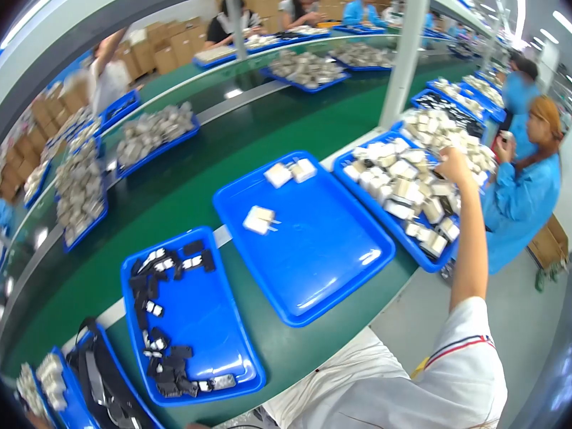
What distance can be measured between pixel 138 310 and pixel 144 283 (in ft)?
0.209

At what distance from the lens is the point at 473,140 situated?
44.3cm

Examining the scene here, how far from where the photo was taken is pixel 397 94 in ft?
1.528

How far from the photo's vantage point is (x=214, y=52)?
999 mm

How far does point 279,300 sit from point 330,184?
263mm

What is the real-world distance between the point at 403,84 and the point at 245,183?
47.5 centimetres

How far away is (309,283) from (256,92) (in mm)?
717

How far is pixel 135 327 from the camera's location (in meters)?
0.321

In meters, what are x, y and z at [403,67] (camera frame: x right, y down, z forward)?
(0.291, -0.366, 0.399)

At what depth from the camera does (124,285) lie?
36.8 cm

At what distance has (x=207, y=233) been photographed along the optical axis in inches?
16.58

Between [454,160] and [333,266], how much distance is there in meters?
0.307

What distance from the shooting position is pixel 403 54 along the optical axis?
1.222 ft

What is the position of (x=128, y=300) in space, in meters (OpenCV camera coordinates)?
(-0.334, 0.182, 0.349)

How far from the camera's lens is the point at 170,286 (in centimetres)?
39.0

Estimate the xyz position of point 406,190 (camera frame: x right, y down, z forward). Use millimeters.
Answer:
(230, -45, 373)

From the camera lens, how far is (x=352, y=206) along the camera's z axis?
0.432 metres
